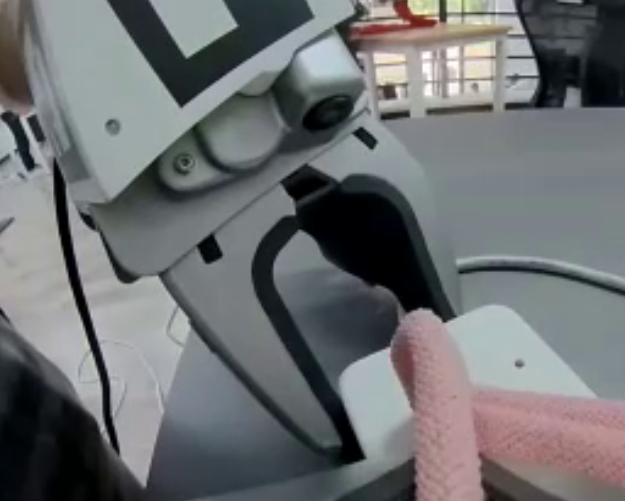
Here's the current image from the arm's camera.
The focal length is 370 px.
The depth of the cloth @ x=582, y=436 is 8.8 cm.
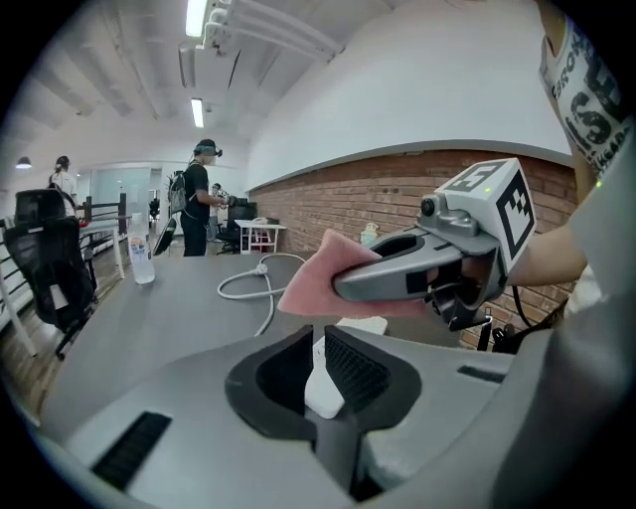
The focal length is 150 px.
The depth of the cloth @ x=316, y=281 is 12.7 cm.
